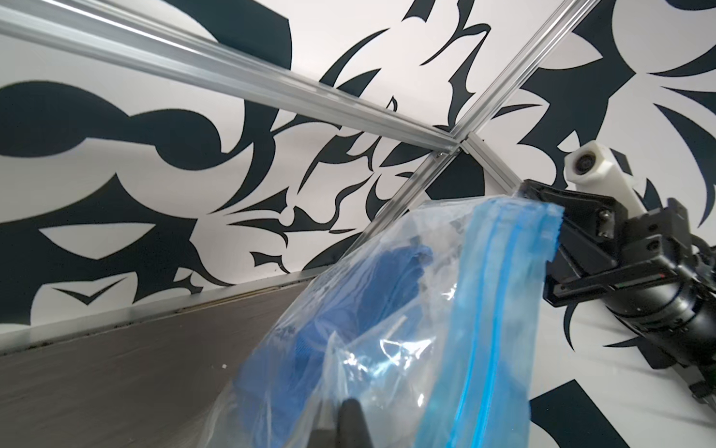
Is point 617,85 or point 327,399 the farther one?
point 617,85

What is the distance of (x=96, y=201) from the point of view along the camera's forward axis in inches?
14.20

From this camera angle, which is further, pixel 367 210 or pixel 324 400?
pixel 367 210

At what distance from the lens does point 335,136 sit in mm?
540

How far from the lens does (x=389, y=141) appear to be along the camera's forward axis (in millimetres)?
659

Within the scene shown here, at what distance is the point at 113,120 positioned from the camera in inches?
12.30

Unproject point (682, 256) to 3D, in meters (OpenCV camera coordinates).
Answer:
(0.218, 0.021, 0.236)

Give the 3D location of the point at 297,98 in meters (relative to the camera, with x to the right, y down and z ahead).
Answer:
(-0.074, -0.141, 0.393)

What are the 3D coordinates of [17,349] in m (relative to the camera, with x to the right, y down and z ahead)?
(-0.442, 0.153, 0.384)

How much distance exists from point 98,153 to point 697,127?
0.831m

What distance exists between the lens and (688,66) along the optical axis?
1.817 ft

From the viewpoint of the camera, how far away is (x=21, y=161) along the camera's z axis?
284mm

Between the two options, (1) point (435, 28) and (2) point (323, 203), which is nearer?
(1) point (435, 28)

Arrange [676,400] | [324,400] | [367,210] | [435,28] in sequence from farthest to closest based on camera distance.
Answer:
[367,210] > [676,400] > [435,28] > [324,400]

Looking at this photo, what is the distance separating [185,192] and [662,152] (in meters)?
0.749

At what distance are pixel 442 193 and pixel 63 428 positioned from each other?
0.749m

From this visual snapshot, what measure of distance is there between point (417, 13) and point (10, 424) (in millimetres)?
683

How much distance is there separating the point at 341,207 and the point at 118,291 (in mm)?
440

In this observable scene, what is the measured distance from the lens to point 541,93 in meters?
0.670

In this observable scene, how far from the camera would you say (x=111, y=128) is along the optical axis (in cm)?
31.6

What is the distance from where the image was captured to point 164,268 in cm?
51.3

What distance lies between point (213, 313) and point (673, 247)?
0.611 metres

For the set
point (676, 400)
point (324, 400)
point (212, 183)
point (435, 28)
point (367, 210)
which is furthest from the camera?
point (367, 210)
